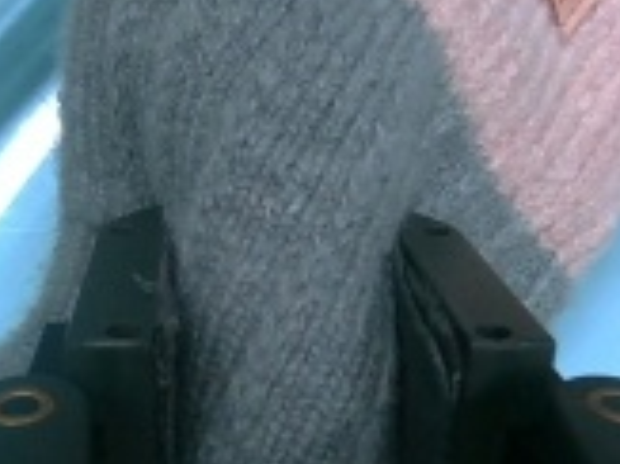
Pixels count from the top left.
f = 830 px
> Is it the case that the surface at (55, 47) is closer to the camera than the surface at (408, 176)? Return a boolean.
False
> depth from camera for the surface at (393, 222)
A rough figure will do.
~10 cm
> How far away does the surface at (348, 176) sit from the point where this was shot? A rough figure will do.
~10 cm
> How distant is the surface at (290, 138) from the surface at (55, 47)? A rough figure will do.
~10 cm
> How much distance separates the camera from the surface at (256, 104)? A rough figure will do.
~10 cm
